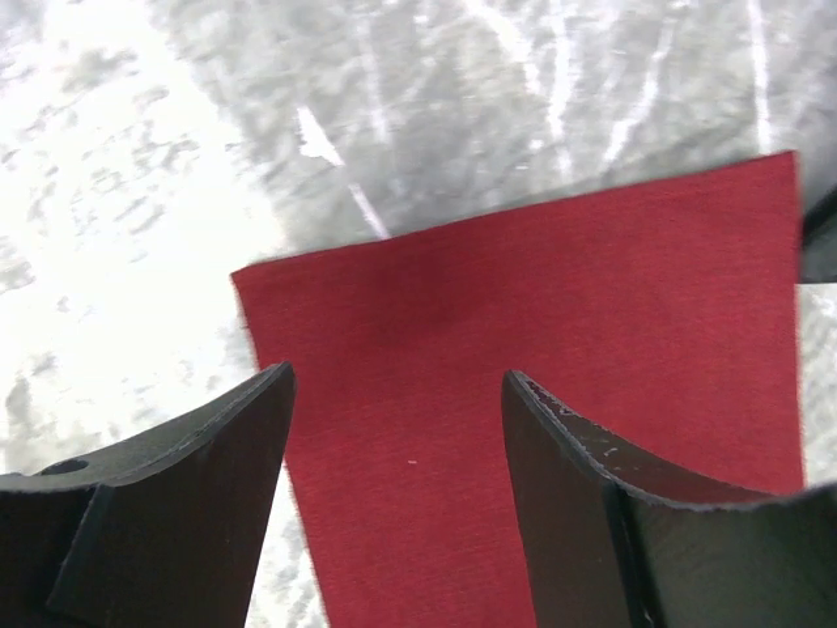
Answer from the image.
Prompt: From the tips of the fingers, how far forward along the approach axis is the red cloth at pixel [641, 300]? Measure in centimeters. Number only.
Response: 8.0

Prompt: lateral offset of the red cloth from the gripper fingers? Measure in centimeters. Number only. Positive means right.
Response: 11.1

